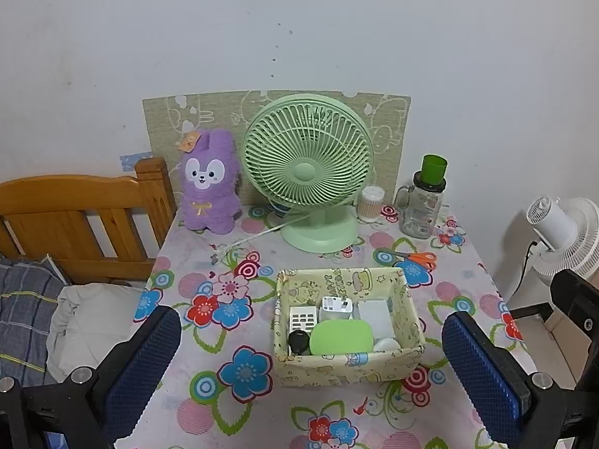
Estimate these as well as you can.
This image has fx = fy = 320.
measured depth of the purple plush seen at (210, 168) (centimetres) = 63.2
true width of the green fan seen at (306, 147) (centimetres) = 21.3
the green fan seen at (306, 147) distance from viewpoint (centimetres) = 46.2
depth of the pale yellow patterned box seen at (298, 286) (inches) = 19.3
